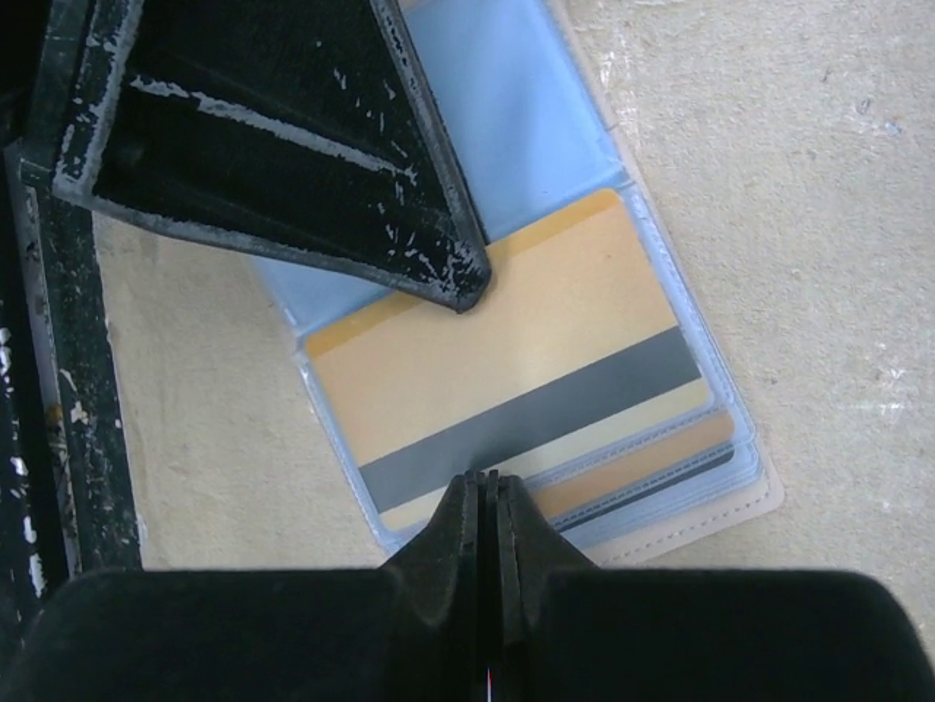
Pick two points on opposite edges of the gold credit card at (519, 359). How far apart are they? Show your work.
Real size ≈ 8.8 cm
Opposite edges: (343, 441), (664, 293)
Apparent size = sqrt((664 - 343)^2 + (441 - 293)^2) = 353 px
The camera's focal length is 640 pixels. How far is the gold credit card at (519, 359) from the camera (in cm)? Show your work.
Distance from the camera = focal length * real size / apparent size = 640 * 8.8 / 353 = 16.0 cm
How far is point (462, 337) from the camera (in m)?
0.155
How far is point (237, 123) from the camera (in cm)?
11.1
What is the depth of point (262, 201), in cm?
12.0
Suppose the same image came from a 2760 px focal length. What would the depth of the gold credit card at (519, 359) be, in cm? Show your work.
Distance from the camera = focal length * real size / apparent size = 2760 * 8.8 / 353 = 68.8 cm
